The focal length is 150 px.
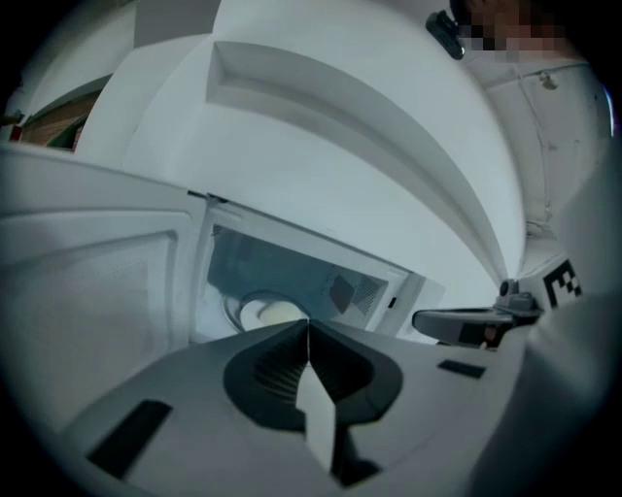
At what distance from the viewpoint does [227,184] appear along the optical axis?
1.299 ft

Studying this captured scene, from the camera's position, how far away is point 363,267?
0.701 feet

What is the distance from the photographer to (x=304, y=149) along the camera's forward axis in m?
0.421

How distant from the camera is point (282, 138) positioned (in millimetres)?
400

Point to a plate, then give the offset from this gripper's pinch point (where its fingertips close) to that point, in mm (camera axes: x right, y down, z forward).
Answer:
(268,314), offset (-90, 75, 154)

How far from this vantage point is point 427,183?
54.5 centimetres

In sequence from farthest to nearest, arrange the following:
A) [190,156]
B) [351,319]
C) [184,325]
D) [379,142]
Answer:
[379,142]
[190,156]
[351,319]
[184,325]

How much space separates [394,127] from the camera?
0.397m

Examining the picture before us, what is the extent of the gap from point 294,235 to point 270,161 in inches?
14.03

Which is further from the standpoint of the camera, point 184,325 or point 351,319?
point 351,319

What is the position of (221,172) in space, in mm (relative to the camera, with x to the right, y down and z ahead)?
(-279, -236, 383)

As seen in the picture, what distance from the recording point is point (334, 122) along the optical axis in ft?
1.377

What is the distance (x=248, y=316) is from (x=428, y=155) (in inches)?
31.50

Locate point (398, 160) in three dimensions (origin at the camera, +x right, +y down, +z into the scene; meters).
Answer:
(0.359, -0.359, 0.495)

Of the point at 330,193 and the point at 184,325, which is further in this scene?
the point at 330,193

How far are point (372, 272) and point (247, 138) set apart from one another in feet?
1.683

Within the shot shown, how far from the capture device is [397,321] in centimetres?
22.5

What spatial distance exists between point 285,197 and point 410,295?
0.413 meters
